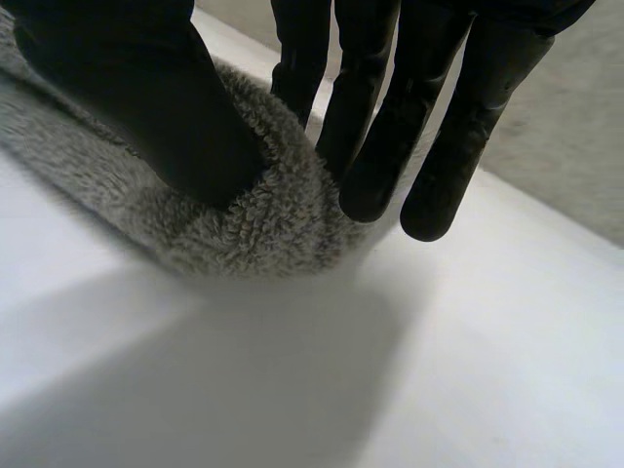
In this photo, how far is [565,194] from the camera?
546mm

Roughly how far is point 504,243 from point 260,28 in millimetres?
604

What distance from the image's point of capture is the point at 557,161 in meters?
0.54

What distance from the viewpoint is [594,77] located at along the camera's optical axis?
1.641ft

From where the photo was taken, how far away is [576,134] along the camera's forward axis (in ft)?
1.72

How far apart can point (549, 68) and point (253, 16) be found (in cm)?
53.0

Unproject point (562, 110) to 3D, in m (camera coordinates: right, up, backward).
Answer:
(0.350, 0.166, -0.526)

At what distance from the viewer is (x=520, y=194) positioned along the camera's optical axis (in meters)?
0.56

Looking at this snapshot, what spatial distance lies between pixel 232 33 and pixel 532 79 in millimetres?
532

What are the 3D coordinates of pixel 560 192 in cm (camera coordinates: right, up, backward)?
(36.2, 5.5, -54.9)

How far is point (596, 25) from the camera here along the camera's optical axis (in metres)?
0.49

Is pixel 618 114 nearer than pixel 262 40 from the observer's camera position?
Yes

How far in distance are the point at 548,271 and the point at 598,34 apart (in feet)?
1.07

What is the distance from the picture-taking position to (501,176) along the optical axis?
0.58m

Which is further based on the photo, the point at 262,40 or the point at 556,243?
the point at 262,40

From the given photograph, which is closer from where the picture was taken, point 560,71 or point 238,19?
point 560,71

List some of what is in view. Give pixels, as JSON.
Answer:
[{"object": "table", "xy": [439, 370]}, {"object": "towel", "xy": [264, 215]}]

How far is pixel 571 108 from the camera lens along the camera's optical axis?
520mm
